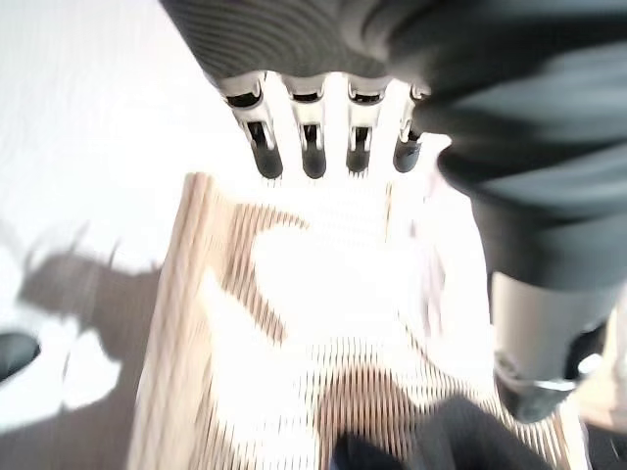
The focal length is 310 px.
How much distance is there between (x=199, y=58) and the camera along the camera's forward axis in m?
0.079

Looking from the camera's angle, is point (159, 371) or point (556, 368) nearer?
point (556, 368)

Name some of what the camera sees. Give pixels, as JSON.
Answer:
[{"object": "woven basket floor", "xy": [333, 393]}]

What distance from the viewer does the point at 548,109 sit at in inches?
1.81

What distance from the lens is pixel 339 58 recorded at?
0.232ft

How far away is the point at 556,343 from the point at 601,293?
16mm

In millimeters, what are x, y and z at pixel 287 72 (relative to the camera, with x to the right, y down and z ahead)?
(-8, -45, 77)

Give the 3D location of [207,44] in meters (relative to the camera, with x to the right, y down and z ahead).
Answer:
(-0.027, -0.050, 0.074)

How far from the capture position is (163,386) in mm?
157

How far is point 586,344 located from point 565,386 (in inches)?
0.57

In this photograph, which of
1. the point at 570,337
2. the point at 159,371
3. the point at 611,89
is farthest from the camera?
the point at 159,371

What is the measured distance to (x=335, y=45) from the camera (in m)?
0.067

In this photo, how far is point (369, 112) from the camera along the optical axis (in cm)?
12.8

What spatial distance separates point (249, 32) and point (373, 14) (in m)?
0.029

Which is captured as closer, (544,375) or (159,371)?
(544,375)

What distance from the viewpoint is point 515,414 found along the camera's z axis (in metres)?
0.090

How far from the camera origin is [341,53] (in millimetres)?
69
